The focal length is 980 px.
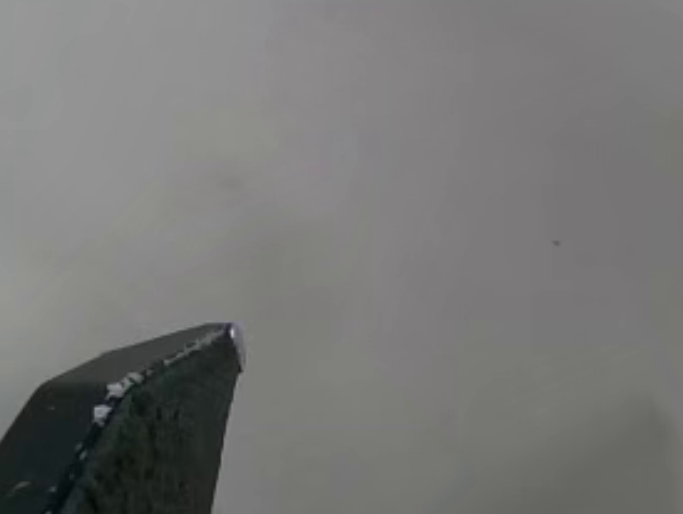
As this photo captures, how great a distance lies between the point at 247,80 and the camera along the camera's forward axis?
0.140m

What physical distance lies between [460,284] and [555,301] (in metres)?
0.013

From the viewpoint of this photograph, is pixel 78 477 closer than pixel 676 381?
Yes

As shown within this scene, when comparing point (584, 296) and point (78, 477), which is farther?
point (584, 296)

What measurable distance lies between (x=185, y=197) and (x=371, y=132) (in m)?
0.026

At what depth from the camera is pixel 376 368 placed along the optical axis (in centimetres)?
12.1

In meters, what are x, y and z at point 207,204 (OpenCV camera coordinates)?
(-0.017, -0.007, 0.132)

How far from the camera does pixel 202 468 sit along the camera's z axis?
0.091m

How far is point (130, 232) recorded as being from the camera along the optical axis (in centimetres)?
13.0

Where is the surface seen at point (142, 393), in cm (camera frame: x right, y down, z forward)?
(-1.5, 1.0, 7.8)

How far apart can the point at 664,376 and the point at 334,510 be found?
45mm

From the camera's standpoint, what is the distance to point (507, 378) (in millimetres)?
121

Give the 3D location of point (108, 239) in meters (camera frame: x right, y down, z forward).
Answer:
(-0.029, -0.002, 0.130)

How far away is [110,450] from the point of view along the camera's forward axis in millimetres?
72

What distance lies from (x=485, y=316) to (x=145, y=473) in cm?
5.7

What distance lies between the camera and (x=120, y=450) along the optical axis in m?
0.074

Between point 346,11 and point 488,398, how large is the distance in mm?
61

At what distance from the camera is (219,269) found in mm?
128

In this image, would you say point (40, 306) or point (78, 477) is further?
point (40, 306)

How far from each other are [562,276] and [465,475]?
29 millimetres

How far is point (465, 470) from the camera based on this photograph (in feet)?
0.380
